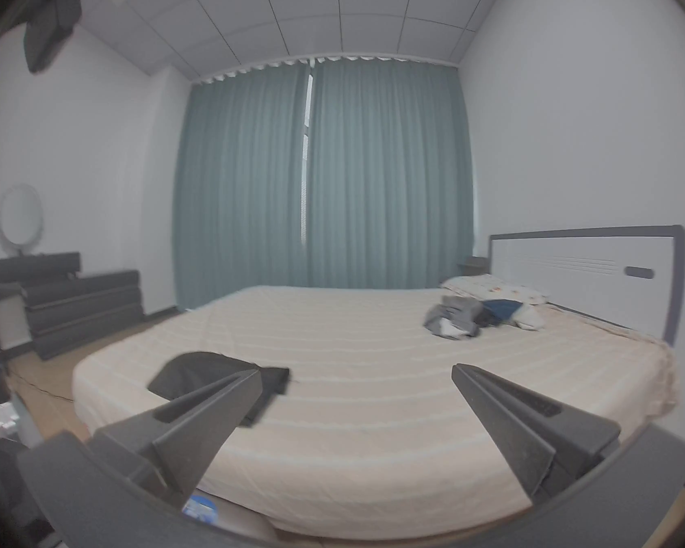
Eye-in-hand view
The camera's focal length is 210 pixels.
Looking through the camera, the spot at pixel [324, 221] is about 6.4 feet away.
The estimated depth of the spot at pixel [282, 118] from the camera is 6.0 feet.
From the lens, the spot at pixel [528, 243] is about 3.7 feet away.
